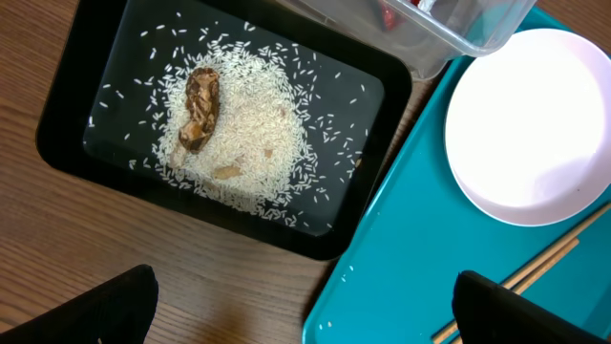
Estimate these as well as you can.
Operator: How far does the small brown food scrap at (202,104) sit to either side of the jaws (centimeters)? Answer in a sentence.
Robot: Measured sideways from the fingers, the position of the small brown food scrap at (202,104) is 8.7 centimeters left.
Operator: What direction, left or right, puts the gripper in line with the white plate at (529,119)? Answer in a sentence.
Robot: To bring the tool in line with the white plate at (529,119), nudge it right.
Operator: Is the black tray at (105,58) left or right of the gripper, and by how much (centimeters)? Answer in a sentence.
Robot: Relative to the jaws, the side-to-side position of the black tray at (105,58) is 17.8 centimeters left.
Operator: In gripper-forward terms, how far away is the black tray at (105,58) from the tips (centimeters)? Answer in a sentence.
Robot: Looking down the gripper's axis, the fingertips are behind the black tray at (105,58) by 21.8 centimeters.
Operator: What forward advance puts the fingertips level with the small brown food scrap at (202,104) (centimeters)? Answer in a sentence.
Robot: The forward offset of the small brown food scrap at (202,104) from the gripper's fingertips along the tool axis is 18.8 centimeters.
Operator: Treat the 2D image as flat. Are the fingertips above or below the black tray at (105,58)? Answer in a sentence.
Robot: In the 2D image, the fingertips are below the black tray at (105,58).
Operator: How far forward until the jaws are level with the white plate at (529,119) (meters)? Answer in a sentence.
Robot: The remaining forward travel before the fingers are even with the white plate at (529,119) is 0.229 meters.
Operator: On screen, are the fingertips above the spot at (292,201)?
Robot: No.
